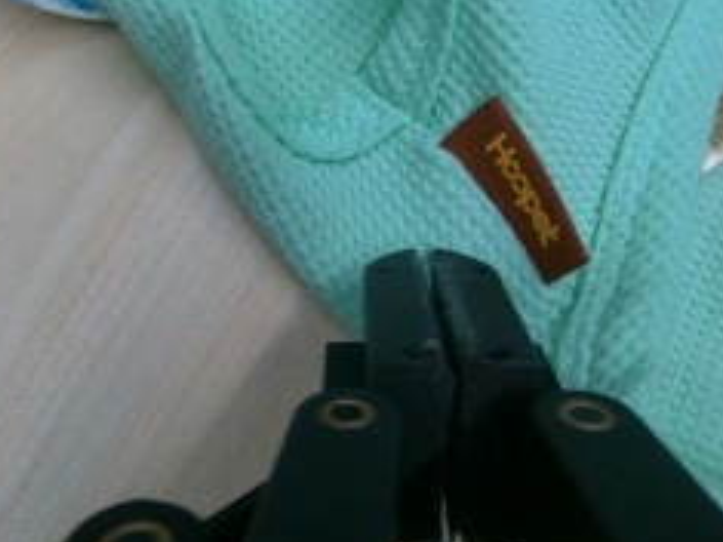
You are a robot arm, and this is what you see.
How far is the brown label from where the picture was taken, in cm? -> ~10.8 cm.
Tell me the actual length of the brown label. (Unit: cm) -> ~3.0 cm.
